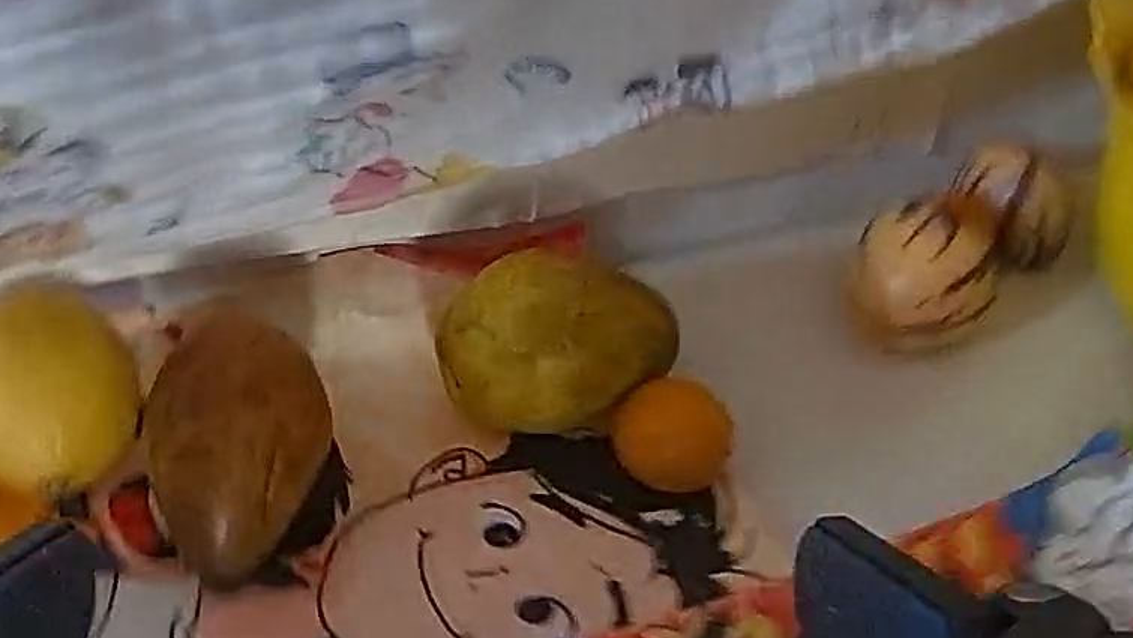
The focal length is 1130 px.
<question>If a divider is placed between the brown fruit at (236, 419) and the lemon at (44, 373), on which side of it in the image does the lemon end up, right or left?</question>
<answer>left</answer>
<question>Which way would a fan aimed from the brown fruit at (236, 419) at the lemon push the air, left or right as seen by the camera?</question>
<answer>left</answer>
